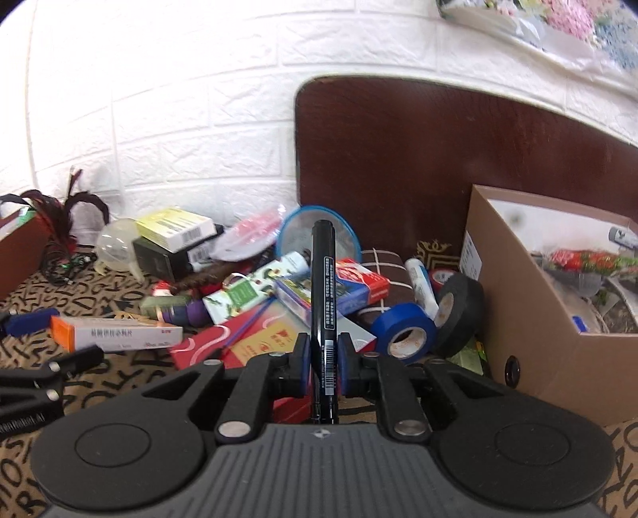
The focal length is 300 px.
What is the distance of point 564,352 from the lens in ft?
0.388

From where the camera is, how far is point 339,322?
9.47 inches

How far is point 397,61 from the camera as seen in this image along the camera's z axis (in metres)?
0.284

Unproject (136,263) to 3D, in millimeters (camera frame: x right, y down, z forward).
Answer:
(-275, -13, 371)

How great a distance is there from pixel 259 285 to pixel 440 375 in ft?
0.696

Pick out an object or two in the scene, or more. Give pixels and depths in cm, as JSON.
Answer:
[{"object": "container", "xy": [538, 318], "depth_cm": 15.5}, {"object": "black marker", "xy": [322, 287], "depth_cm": 15.1}, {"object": "green-patterned tube", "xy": [247, 295], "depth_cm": 26.3}, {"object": "dark board", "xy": [398, 159], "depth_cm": 33.0}]

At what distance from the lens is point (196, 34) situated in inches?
11.00

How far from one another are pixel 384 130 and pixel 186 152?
0.277 metres

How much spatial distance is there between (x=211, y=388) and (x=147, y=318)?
257mm

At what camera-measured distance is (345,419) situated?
19.9 centimetres

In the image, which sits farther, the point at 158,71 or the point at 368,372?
the point at 158,71

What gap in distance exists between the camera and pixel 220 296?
0.263m

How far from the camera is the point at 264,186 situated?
38.8cm

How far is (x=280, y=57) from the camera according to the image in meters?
0.297

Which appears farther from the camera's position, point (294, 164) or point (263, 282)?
point (294, 164)

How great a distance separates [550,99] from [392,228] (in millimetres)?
304

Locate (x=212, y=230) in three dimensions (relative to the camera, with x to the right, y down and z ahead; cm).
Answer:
(-13.9, -5.3, 35.0)

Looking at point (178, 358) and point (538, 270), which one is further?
point (178, 358)
